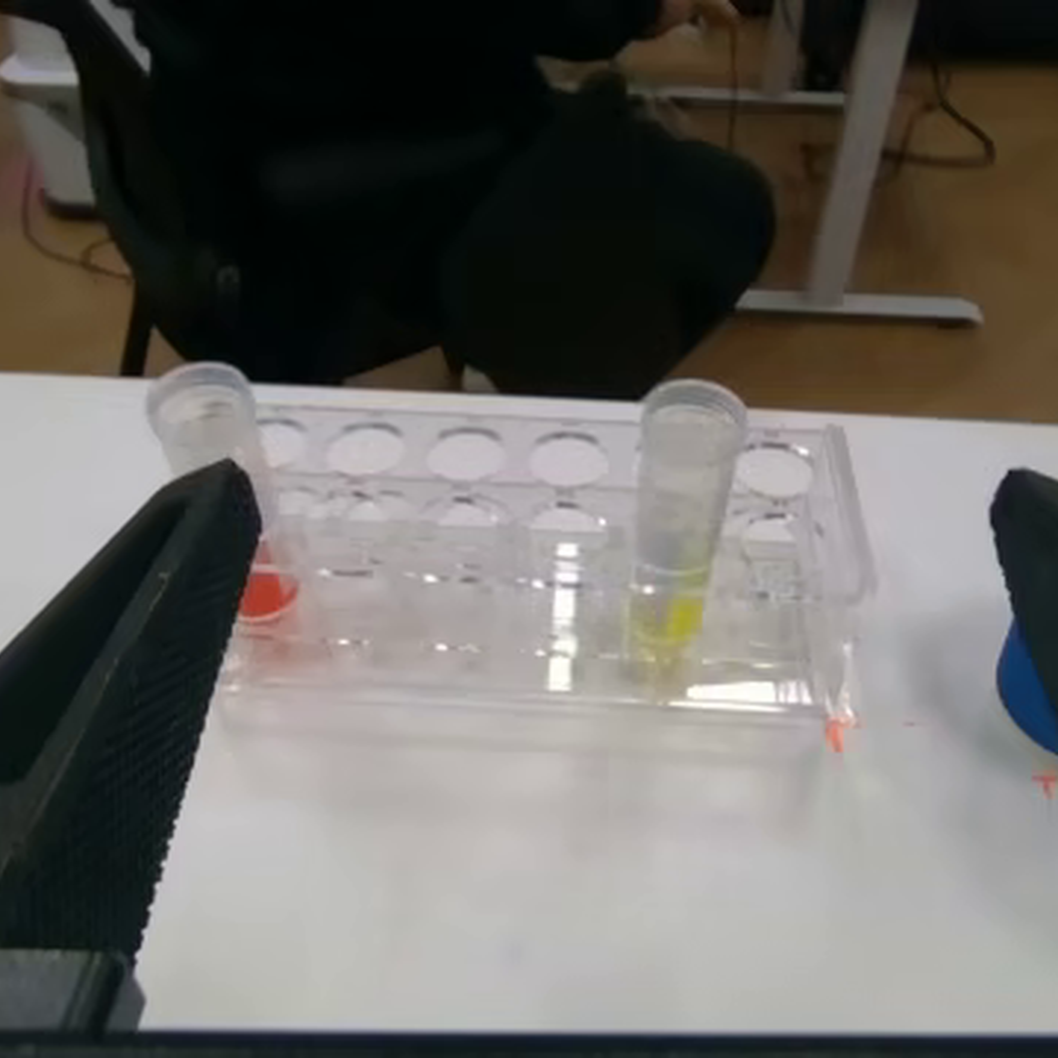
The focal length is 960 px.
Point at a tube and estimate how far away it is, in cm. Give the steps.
Position in the image: (683, 545)
Endpoints: (636, 536), (718, 542)
Size in pixels = √((718 − 636)² + (542 − 536)²) = 82 px
Real size ≈ 2.6 cm
Distance from the camera = focal length × real size ÷ size in pixels = 960 × 2.6 ÷ 82 = 30.4 cm
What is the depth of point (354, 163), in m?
0.797
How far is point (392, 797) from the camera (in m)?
0.330
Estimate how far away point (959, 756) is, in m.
0.340
